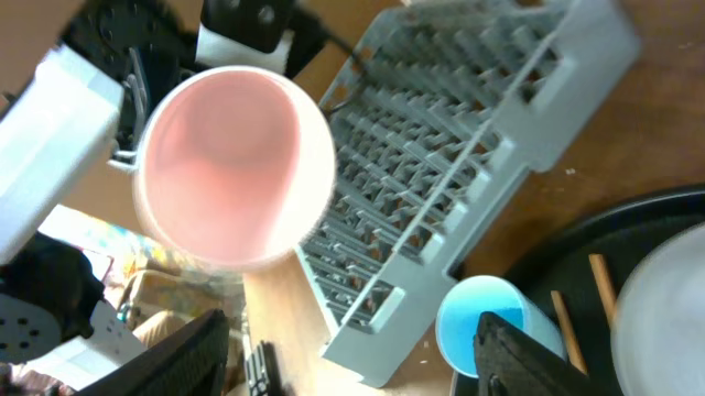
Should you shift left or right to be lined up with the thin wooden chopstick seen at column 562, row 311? Right.
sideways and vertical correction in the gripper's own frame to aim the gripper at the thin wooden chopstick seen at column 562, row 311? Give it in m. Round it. You'd move 0.18 metres to the right and 0.14 metres down.
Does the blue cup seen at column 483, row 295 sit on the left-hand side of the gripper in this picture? no
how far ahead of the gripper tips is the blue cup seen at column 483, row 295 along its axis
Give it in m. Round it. Estimated 0.17 metres.
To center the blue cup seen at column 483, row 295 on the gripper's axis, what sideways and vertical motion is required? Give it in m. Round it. Aligning the claw with the blue cup seen at column 483, row 295 in the tool frame takes 0.11 metres to the right and 0.13 metres down.
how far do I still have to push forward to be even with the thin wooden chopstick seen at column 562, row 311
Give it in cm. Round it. Close to 17 centimetres.
